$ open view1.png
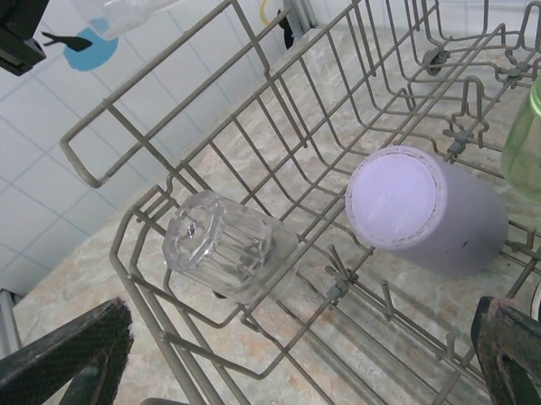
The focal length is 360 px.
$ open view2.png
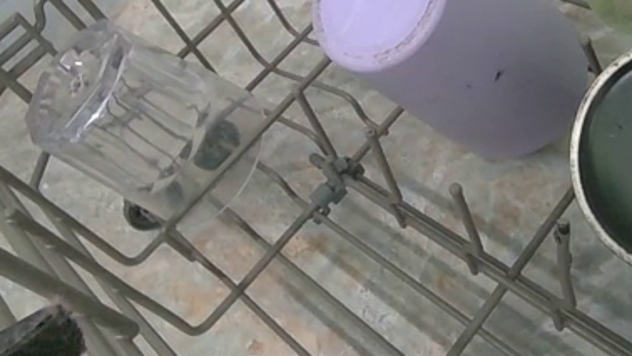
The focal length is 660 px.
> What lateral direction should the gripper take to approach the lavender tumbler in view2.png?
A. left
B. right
B
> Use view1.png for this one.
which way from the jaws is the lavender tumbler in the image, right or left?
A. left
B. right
B
